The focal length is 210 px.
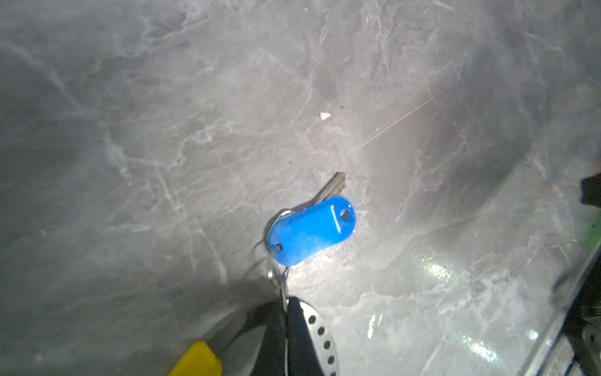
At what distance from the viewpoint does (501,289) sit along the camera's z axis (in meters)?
0.156

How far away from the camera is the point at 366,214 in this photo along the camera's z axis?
120 mm

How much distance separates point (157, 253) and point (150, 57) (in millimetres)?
77

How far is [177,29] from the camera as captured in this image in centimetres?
9.1

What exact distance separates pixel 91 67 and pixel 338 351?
166 mm

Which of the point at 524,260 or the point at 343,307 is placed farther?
the point at 524,260

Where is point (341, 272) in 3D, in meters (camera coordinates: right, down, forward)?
(0.029, 0.042, 0.114)

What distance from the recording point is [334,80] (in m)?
0.115

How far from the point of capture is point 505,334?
156mm

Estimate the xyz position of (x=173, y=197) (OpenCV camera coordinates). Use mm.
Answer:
(-49, 3, 90)

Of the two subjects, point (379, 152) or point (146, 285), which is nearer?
point (146, 285)

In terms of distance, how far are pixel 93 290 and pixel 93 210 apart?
0.094 ft

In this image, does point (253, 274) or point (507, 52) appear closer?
point (253, 274)

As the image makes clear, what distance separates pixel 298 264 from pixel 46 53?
0.422ft

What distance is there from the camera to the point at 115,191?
3.29 inches

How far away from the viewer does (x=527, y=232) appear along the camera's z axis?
167mm

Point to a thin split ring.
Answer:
(282, 290)

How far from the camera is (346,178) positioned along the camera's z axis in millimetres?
116
